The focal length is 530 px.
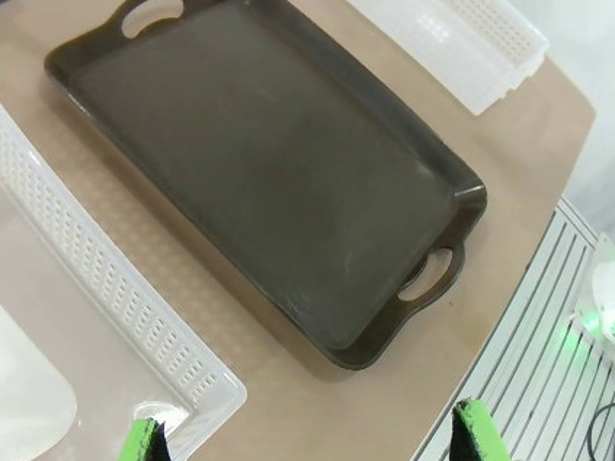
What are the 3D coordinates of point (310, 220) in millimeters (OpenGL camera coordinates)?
(3, 9, -467)

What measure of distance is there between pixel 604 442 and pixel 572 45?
113.1 cm

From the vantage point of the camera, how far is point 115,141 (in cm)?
41.1

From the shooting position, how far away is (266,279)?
42.4cm

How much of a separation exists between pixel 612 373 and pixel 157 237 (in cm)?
76.9

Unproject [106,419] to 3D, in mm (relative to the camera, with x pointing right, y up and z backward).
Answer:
(-139, -129, -330)

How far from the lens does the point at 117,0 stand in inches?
20.06

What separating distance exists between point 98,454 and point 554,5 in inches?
60.55

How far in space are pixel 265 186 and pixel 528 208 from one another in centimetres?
34.4

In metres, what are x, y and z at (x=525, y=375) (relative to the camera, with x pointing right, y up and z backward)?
(0.311, -0.200, -0.683)

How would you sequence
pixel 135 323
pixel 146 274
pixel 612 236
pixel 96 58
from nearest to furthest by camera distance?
1. pixel 135 323
2. pixel 146 274
3. pixel 96 58
4. pixel 612 236

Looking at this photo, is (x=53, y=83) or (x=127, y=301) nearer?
(x=127, y=301)

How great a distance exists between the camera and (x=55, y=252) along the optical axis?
0.37m

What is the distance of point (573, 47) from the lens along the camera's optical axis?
4.416ft

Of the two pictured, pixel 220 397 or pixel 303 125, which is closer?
pixel 220 397

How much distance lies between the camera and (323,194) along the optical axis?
48.6 cm

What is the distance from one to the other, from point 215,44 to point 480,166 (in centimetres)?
33.4

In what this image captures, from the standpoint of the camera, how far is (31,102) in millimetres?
417

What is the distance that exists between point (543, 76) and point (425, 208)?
0.45m

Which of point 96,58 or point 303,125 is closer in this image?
point 96,58

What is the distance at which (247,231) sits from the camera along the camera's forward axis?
437 millimetres

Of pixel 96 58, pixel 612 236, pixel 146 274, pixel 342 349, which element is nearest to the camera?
pixel 146 274

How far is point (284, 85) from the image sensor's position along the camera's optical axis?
53.2cm
